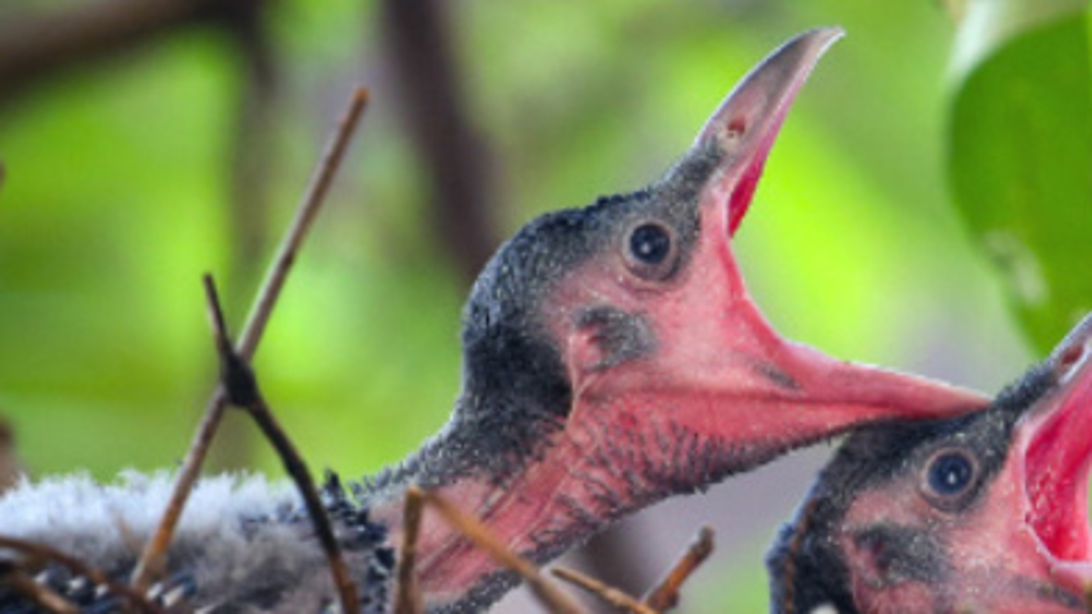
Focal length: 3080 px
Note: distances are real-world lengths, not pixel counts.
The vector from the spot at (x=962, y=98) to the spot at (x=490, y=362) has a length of 3.5 in.
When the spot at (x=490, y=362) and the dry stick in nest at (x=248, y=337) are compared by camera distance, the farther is the spot at (x=490, y=362).
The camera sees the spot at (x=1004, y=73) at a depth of 19.6 in.
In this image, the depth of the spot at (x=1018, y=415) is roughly 18.2 in.
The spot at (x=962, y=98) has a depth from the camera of 19.2 in.
